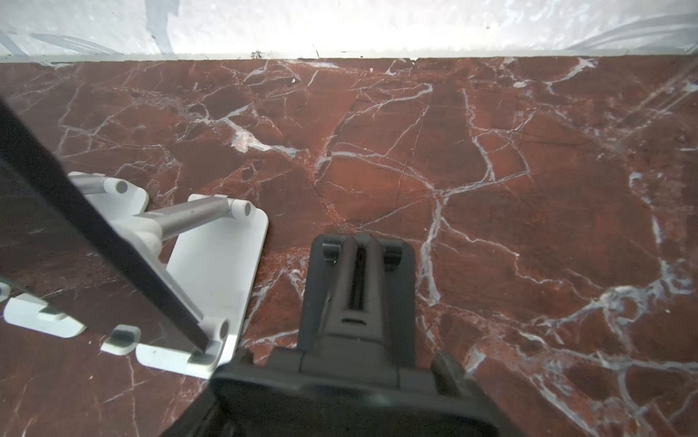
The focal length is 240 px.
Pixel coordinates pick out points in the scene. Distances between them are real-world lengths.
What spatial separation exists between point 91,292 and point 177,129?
18.9 centimetres

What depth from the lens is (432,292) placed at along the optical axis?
0.570 feet

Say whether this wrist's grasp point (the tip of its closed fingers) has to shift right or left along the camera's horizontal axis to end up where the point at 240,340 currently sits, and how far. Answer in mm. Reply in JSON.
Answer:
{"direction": "left", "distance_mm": 69}

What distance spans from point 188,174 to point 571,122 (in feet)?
1.129

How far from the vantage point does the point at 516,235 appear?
185 millimetres

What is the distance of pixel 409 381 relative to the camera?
76mm

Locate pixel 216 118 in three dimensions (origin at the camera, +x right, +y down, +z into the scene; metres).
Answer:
(-0.122, -0.092, 0.240)

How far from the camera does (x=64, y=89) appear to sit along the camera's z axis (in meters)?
0.267

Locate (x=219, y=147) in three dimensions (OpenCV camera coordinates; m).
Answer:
(-0.113, -0.063, 0.228)

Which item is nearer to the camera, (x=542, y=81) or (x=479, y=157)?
(x=479, y=157)

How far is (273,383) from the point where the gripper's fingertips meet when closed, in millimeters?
41

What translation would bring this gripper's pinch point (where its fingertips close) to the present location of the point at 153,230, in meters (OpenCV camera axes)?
(-0.086, -0.046, 0.017)

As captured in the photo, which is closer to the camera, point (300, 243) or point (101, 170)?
point (300, 243)

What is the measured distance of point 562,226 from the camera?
0.609 feet

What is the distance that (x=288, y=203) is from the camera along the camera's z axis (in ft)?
0.669

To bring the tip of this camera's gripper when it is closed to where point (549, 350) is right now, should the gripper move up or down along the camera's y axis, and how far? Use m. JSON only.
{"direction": "down", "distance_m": 0.027}

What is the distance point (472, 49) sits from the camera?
0.277m

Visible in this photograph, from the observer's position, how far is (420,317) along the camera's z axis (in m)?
0.168

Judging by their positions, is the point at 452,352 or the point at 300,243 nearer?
the point at 452,352

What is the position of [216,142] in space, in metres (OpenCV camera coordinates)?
(-0.117, -0.067, 0.230)

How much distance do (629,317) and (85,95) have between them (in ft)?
1.671

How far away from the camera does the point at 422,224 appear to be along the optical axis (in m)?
0.192

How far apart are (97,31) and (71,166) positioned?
0.176m

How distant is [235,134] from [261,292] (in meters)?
0.141

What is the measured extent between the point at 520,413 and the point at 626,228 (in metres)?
0.151

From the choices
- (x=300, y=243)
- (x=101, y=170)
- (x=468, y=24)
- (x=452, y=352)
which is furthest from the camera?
(x=468, y=24)

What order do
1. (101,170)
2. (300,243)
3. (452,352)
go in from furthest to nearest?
(101,170), (300,243), (452,352)
